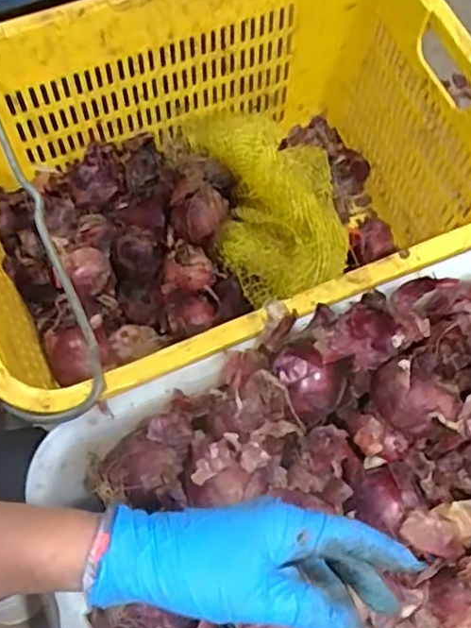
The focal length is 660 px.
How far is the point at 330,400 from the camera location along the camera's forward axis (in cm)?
55.3

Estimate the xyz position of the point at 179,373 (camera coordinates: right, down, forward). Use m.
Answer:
(-0.049, 0.054, 0.582)

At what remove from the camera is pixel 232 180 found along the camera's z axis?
0.884 m

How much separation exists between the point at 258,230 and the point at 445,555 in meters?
0.484

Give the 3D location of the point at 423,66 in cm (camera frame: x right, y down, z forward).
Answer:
(22.1, -28.6, 80.6)

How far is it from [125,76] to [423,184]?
0.396 metres

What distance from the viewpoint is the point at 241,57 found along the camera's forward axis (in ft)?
2.893

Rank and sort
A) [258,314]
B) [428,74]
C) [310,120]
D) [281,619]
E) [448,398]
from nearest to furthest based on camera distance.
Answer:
[281,619] → [448,398] → [258,314] → [428,74] → [310,120]

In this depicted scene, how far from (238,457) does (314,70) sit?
63.3 centimetres

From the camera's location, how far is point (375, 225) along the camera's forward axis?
941mm

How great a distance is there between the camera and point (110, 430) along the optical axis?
56.8 cm

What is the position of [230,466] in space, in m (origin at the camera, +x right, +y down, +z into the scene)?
(-0.004, 0.127, 0.537)

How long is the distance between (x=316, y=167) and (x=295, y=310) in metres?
0.359

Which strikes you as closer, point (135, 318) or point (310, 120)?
point (135, 318)

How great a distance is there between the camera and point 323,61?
0.958m

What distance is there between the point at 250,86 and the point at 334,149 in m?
0.169

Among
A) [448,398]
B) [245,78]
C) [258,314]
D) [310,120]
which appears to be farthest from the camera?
[310,120]

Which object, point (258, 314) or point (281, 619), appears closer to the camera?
point (281, 619)

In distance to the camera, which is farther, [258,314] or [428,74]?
[428,74]

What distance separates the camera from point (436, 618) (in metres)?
0.488

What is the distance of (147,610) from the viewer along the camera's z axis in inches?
20.35

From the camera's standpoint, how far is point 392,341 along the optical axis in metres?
0.547

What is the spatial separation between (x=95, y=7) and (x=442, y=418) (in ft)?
1.812
